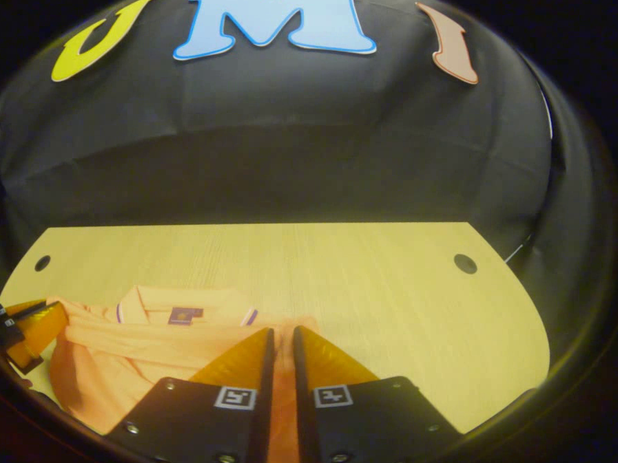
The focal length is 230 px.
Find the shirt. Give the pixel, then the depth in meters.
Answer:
(145, 353), 0.144 meters

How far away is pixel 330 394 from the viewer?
62 millimetres

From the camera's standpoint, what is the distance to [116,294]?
20.3cm

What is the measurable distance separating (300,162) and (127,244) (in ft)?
1.14

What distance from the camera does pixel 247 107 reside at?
28.5 cm

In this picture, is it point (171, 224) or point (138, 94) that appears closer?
point (138, 94)

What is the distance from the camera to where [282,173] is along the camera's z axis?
1.185ft

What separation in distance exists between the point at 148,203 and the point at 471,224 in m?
0.78

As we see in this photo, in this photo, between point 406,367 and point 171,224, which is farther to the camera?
point 171,224

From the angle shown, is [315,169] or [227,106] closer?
[227,106]

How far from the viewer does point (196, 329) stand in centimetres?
18.6

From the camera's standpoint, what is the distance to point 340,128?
32.9 centimetres

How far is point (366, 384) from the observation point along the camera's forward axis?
6.8 centimetres

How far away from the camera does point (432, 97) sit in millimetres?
300

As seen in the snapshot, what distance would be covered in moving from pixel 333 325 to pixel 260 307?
86 millimetres

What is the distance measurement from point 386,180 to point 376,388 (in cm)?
39.9

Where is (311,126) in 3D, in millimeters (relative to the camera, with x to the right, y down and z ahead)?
(8, -191, 321)

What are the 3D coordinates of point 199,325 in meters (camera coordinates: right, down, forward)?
(-0.114, 0.114, 0.195)
